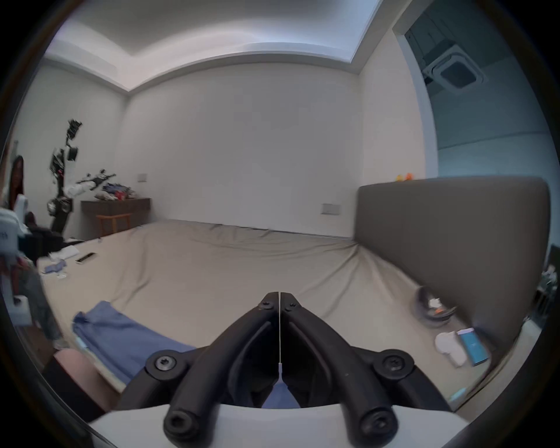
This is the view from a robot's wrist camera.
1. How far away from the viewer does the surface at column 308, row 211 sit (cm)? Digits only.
149.0
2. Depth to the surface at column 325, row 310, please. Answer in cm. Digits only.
49.8
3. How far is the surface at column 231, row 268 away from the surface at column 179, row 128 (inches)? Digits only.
67.3
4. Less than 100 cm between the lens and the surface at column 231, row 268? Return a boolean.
True
